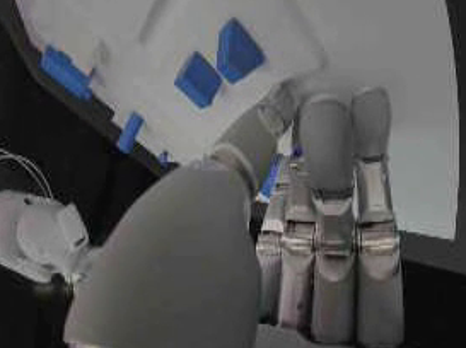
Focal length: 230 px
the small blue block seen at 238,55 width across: 1.8 cm
